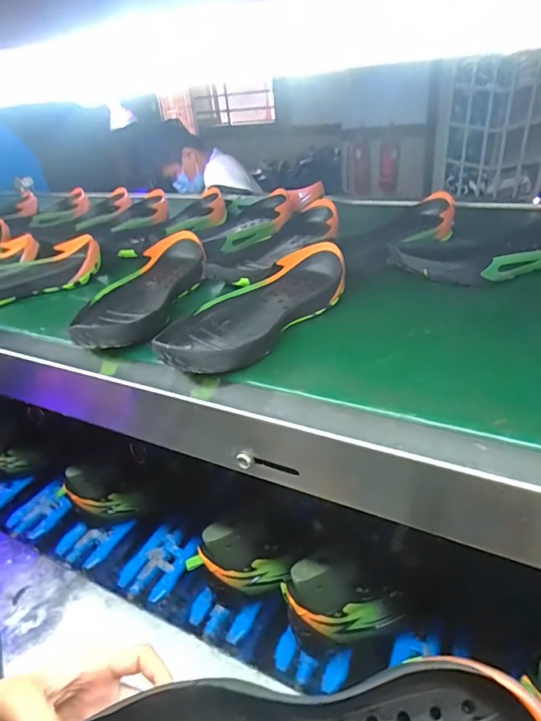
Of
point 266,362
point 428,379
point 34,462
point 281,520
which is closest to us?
point 428,379

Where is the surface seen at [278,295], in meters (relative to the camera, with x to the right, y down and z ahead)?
(0.010, -0.079, 0.544)

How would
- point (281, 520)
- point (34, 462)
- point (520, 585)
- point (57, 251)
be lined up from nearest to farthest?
1. point (520, 585)
2. point (281, 520)
3. point (57, 251)
4. point (34, 462)

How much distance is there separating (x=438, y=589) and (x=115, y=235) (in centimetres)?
77.1

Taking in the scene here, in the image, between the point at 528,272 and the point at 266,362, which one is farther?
the point at 528,272

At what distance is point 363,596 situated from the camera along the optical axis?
23.23 inches

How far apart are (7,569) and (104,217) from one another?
2.279ft

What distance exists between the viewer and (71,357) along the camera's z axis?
0.504 metres

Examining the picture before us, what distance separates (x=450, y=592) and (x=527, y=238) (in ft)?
1.580

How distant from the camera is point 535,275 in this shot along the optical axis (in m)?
0.584

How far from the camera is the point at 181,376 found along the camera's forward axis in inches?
17.85

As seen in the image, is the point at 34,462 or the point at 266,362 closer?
the point at 266,362

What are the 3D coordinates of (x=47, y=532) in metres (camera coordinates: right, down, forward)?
(-0.424, 0.326, 0.849)

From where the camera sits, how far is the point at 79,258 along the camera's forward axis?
722 mm

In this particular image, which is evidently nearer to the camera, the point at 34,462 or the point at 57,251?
the point at 57,251

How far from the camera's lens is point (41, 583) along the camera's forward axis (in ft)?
2.322

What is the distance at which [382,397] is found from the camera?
1.300 ft

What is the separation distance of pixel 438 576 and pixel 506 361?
0.346 m

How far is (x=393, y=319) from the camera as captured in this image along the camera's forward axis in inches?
19.79

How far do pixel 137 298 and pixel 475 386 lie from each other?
424mm

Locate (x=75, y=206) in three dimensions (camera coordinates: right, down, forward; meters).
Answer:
(-0.462, -0.366, 1.054)

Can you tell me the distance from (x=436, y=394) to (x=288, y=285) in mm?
243

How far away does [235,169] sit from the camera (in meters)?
1.805
